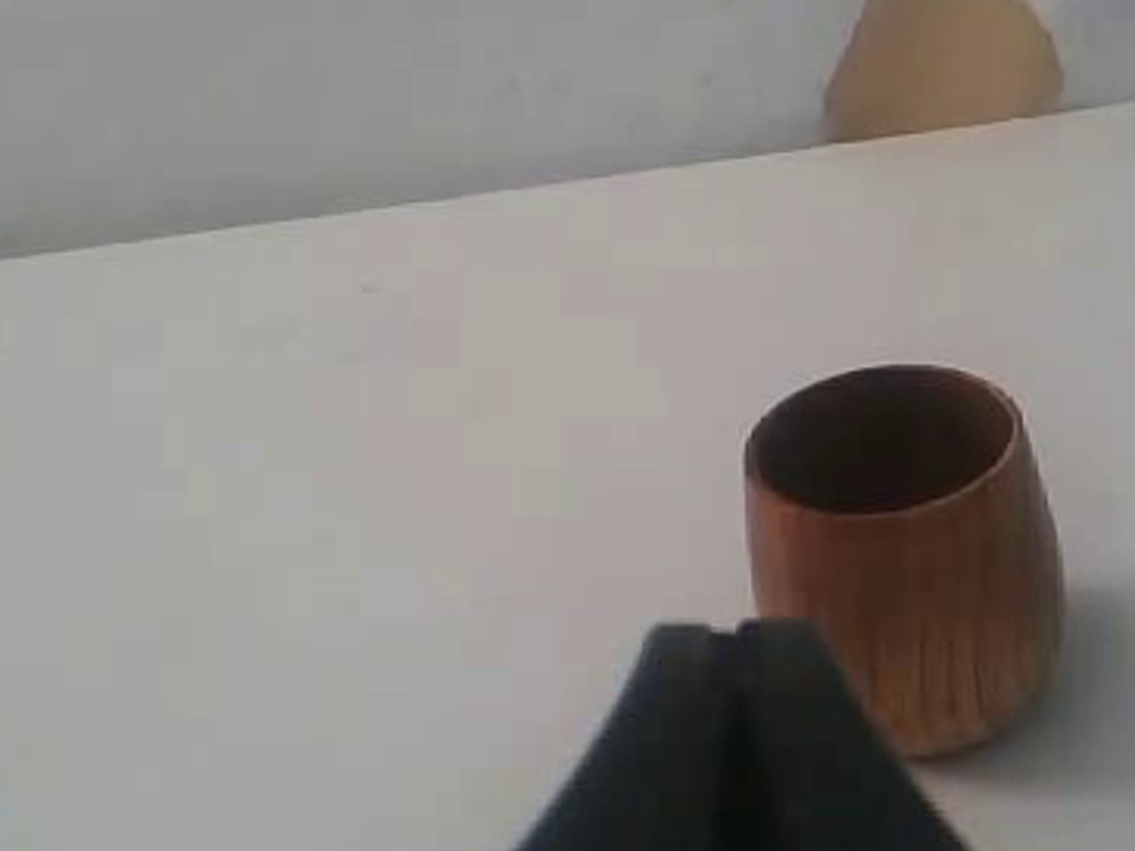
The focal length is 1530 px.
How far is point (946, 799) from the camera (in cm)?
34.4
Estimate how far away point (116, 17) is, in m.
0.752
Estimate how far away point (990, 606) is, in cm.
33.3
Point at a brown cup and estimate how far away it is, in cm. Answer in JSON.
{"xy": [902, 531], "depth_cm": 32.0}
